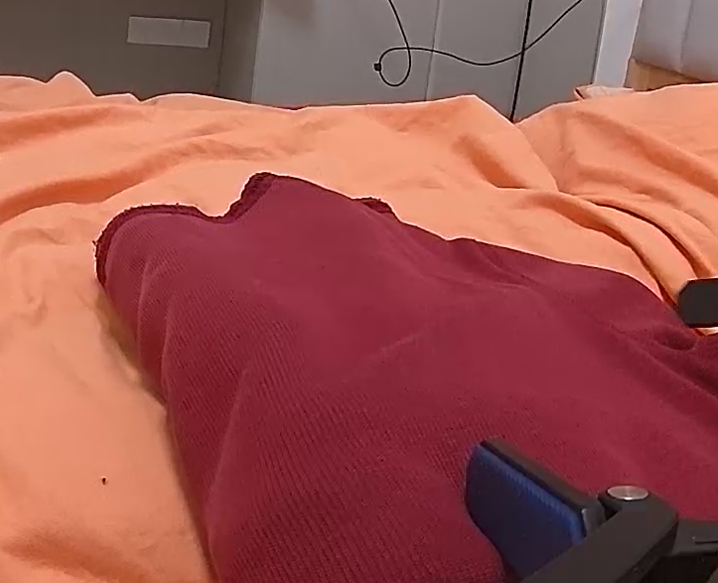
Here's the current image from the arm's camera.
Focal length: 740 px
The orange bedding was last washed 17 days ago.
> closer one? the spot at <315, 178> / the spot at <52, 40>
the spot at <315, 178>
> Please tell me the depth of the spot at <374, 125> as seen from the camera. [cm]
69.5 cm
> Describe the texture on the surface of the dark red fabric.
The dark red fabric has fine ribbed lines running along it.
> Could you estimate how far the dark red knit garment seen at <378, 385> is from the camera in cm?
18.7 cm
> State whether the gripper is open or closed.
The gripper is open.
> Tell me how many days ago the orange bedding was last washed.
The orange bedding was last washed 17 days ago.
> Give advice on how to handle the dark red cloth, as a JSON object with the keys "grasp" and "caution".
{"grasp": "pinch a raised fold or an edge of the cloth", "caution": "lift gently so the bedding underneath isn't picked up too"}
